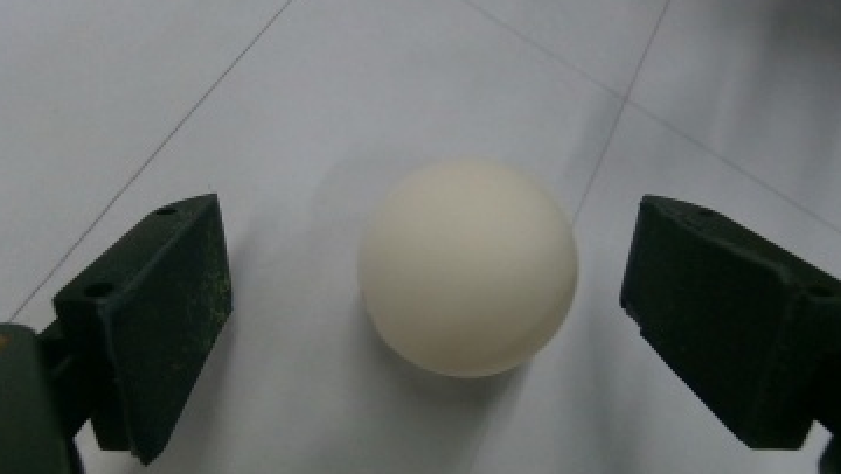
Depth comparison between the single ball and the table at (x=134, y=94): which is farther?
=> the table
Planning a pinch grasp: is the single ball narrower than the 0.8 in finger gap?
=> no
